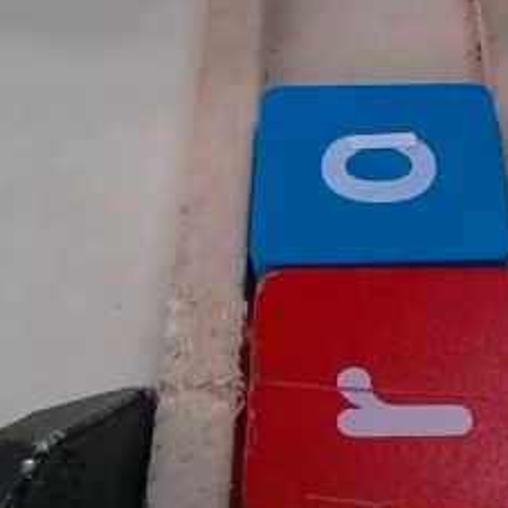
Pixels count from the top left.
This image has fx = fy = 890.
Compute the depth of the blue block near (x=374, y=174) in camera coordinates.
0.110 m
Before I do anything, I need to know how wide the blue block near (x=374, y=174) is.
0.031 m
